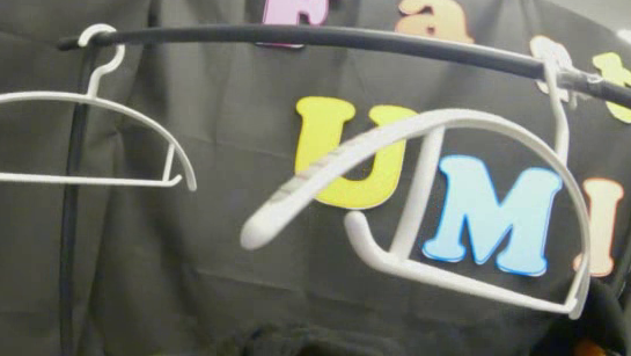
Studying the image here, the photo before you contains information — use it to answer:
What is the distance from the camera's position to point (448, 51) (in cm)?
28.4

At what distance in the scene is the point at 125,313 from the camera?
3.033ft

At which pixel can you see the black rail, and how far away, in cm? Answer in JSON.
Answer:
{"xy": [383, 41], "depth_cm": 29.5}

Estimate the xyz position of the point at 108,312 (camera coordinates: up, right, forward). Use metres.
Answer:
(-0.478, -0.605, 0.928)

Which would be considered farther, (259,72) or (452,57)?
(259,72)

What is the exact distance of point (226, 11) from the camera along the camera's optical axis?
111.9 cm

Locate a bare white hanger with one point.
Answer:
(441, 145)

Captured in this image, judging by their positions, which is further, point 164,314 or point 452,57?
point 164,314

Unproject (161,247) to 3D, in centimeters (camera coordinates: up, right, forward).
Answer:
(-22.5, -42.3, 95.1)

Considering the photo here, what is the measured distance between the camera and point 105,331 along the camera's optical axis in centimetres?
92.3

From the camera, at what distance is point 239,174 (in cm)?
100.6

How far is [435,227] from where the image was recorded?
96.2 cm

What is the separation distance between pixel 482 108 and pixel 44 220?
126.5 centimetres

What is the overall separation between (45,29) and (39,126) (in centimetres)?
30.9

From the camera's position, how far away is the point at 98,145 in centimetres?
91.4

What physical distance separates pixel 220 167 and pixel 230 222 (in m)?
0.179

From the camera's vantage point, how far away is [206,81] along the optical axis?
1.059 m

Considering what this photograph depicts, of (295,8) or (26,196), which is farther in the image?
(295,8)

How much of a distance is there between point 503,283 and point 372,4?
1.033 meters
